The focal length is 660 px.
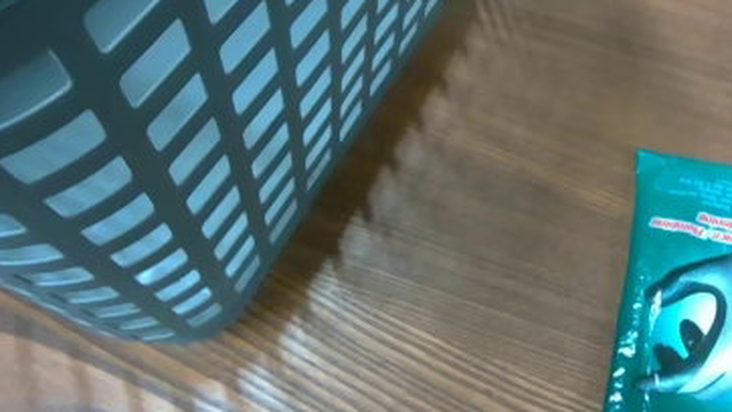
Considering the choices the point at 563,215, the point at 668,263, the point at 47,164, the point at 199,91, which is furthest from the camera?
the point at 563,215

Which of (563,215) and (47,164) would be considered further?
(563,215)

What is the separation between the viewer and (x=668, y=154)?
0.418m

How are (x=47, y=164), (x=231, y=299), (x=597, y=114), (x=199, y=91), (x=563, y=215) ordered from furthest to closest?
(x=597, y=114) > (x=563, y=215) > (x=231, y=299) > (x=199, y=91) > (x=47, y=164)

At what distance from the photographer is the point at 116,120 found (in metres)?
0.191

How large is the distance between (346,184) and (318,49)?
0.147 m

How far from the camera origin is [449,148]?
0.432 m

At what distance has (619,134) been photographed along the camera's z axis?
0.428m

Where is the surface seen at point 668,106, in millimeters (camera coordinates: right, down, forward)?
(211, -71, 437)

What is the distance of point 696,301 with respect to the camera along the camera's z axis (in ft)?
1.134

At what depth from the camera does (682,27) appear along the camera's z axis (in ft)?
1.550

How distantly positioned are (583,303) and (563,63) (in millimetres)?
185

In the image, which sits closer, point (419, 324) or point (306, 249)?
point (419, 324)

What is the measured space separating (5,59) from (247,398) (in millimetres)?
245

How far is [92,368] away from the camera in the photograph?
0.377 m

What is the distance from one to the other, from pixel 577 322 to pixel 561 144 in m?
0.126

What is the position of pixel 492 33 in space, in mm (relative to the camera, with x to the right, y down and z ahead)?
(93, -126, 480)

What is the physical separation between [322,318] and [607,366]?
0.540 feet

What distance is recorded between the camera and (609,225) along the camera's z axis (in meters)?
0.394

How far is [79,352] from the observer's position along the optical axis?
382 mm

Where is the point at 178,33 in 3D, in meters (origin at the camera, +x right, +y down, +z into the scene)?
(-0.051, -0.048, 0.198)

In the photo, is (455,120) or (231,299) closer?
(231,299)

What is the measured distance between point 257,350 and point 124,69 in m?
0.222
